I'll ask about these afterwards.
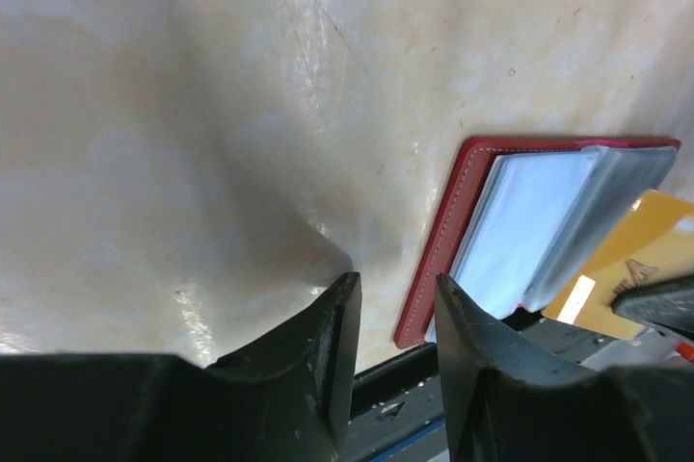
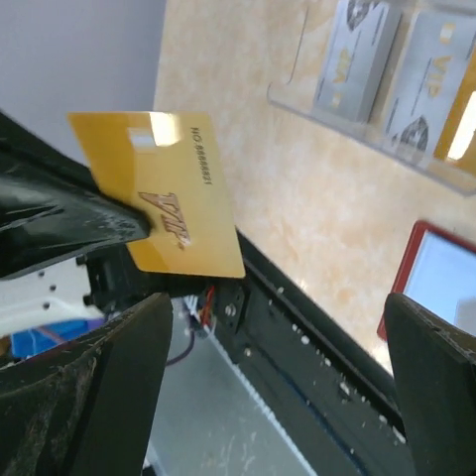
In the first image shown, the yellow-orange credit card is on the right.
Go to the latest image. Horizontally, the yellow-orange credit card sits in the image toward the left.
